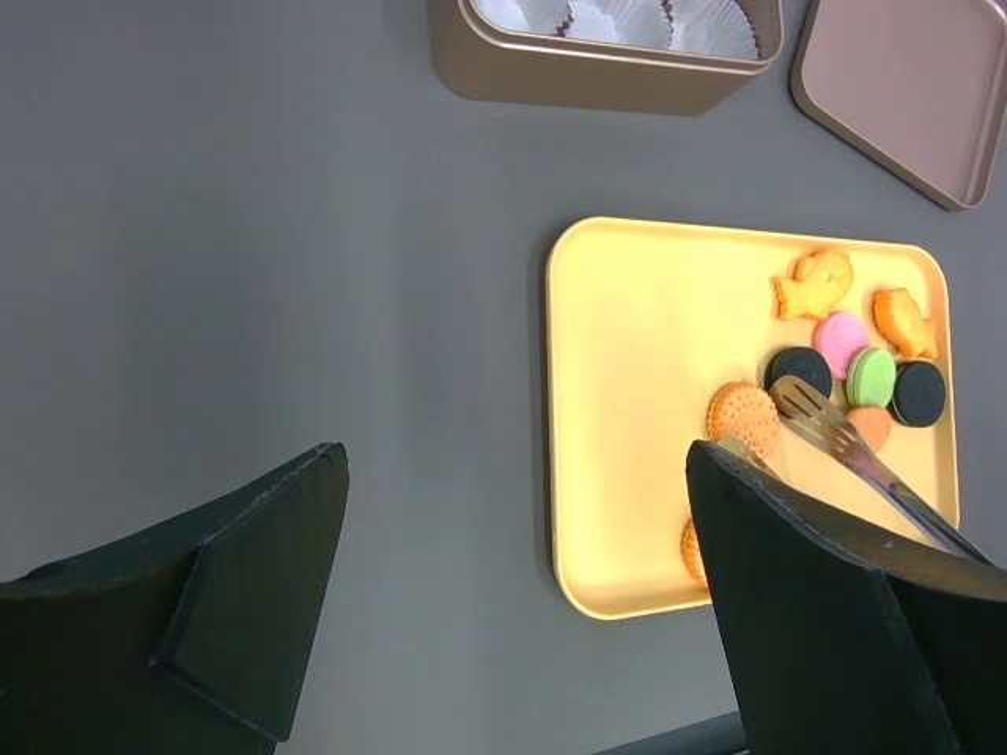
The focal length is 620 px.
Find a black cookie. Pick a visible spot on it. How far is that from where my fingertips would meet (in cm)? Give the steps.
Where the fingertips would meet: at (515, 457), depth ≈ 14.9 cm
Black cookie: at (921, 392), depth ≈ 41.4 cm
Ahead = object depth - fingertip depth = 41.4 - 14.9 = 26.5 cm
Right of the fingertips ≈ 27.8 cm
Down from the fingertips ≈ -1.0 cm
Straight-line distance = √(ahead² + right² + down²) = √(26.5² + 27.8² + (-1.0)²) = 38.4 cm
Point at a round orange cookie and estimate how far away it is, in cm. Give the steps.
Location: (743, 409)
Edges: (738, 437), (756, 387)
Apparent size = √((756 - 738)² + (437 - 387)²) = 53 px
True size ≈ 3.3 cm
Distance from the camera = focal length · true size / apparent size = 620 · 3.3 / 53 = 38.6 cm
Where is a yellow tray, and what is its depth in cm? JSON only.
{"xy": [663, 307], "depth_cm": 36.2}
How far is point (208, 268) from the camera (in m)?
0.282
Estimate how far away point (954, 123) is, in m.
0.460
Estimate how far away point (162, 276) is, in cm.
27.6
